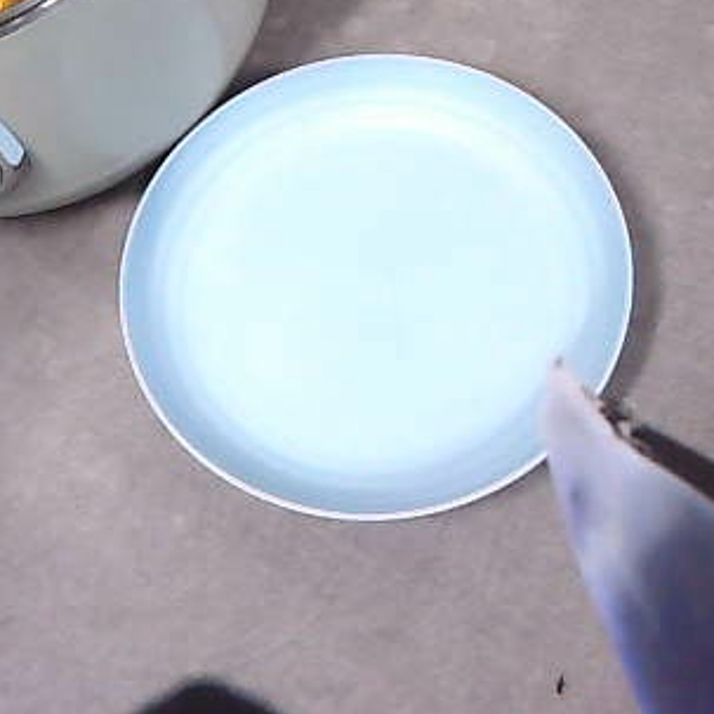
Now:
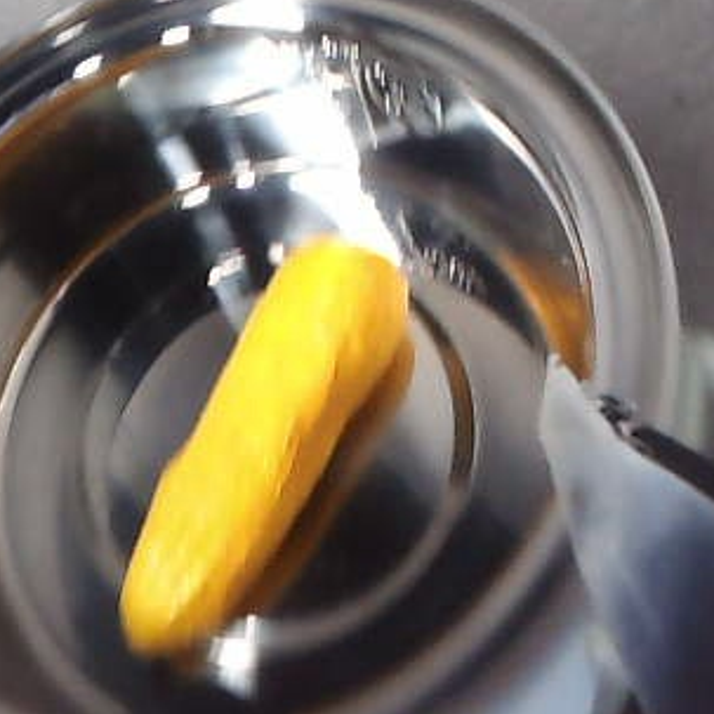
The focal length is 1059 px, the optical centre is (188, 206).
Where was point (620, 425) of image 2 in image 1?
on the gripper
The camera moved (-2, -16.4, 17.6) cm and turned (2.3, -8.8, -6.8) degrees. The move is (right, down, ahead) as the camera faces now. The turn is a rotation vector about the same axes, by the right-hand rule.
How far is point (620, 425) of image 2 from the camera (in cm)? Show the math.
In image 1: it moves with the camera, so can't triangulate
Estimated depth ≈ 12.0 cm
